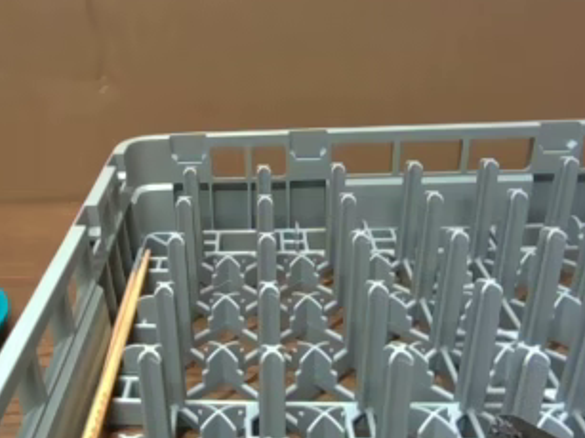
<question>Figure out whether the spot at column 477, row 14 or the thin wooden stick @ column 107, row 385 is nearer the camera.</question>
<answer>That's the thin wooden stick @ column 107, row 385.</answer>
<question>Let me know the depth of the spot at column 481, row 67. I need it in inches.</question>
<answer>Looks like 23.5 inches.</answer>
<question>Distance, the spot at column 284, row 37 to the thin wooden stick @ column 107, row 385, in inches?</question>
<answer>My estimate is 14.5 inches.</answer>
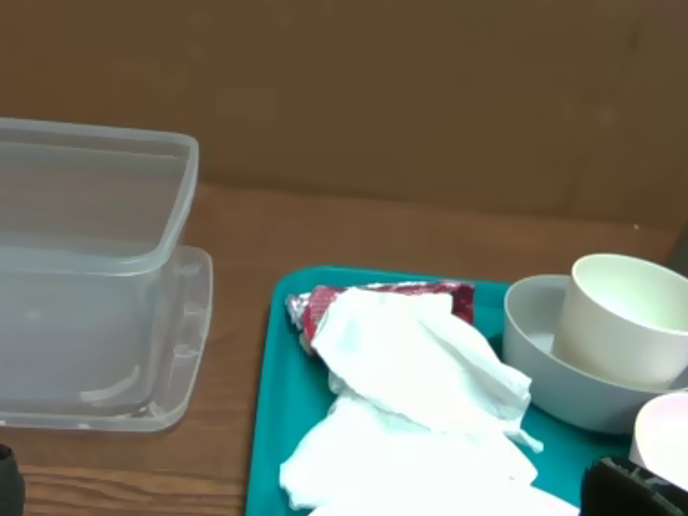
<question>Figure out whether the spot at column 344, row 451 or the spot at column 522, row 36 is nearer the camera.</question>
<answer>That's the spot at column 344, row 451.</answer>
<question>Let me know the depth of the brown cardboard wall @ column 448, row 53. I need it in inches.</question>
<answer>Looks like 22.0 inches.</answer>
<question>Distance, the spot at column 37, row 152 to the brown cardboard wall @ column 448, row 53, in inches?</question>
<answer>My estimate is 14.6 inches.</answer>
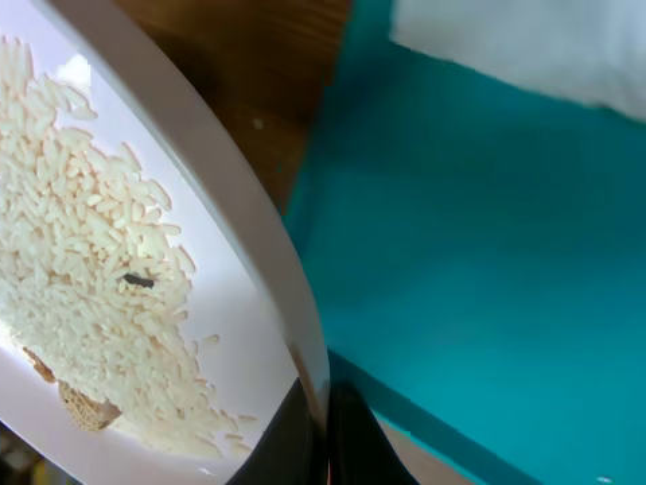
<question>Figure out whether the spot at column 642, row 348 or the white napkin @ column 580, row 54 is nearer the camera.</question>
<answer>That's the white napkin @ column 580, row 54.</answer>
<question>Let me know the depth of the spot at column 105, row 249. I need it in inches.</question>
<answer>Looks like 4.2 inches.</answer>
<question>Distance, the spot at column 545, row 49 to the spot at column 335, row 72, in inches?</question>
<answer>My estimate is 3.7 inches.</answer>
